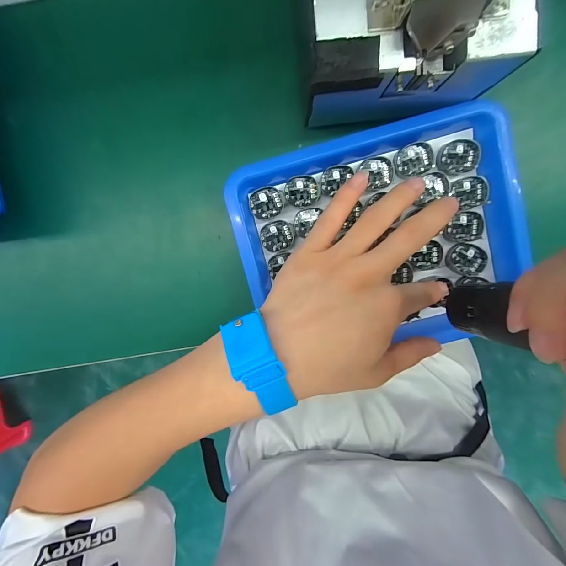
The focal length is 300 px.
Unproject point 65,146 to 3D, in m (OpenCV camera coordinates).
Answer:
(-0.183, -0.115, 0.254)

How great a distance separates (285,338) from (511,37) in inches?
8.05

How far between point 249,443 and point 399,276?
0.26 metres

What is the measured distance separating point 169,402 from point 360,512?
170 mm

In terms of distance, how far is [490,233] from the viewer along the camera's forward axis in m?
0.25

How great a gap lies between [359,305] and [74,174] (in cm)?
25.8

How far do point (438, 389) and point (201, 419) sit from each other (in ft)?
0.91

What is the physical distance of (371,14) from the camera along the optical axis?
0.16m

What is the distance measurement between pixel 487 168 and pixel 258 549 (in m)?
0.35

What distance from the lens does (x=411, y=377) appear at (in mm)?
346

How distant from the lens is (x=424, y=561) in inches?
7.88

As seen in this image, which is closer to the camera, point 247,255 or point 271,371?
point 271,371

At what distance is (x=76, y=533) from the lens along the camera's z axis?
0.679 feet

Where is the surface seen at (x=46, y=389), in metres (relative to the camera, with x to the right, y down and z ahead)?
(-0.919, 0.414, 1.172)

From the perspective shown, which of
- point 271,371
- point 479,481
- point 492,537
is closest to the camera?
point 271,371

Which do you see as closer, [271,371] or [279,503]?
[271,371]

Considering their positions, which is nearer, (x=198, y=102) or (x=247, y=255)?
(x=247, y=255)

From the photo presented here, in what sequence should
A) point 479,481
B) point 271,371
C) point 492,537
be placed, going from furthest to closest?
point 479,481, point 492,537, point 271,371

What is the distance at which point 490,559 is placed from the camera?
0.20m

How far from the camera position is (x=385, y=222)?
19.4cm

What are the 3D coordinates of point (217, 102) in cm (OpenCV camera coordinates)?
(-5.6, -15.6, 26.0)

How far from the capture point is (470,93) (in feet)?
0.71

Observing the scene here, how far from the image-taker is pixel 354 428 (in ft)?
1.03
